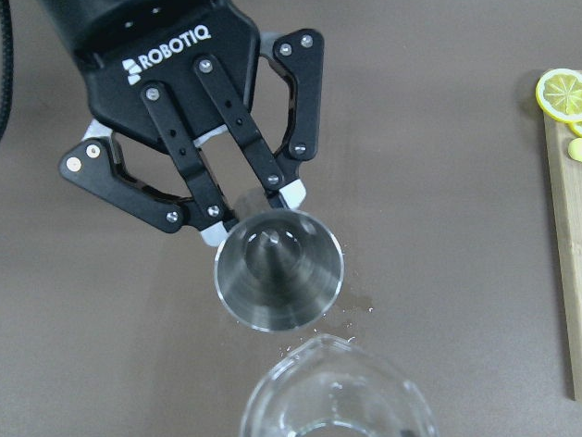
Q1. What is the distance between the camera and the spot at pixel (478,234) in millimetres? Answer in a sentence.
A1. The spot at pixel (478,234) sits about 417 mm away.

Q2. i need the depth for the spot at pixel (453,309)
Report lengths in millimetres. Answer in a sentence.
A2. It's 403 mm away.

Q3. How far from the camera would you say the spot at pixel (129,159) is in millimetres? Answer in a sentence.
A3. Its depth is about 395 mm.

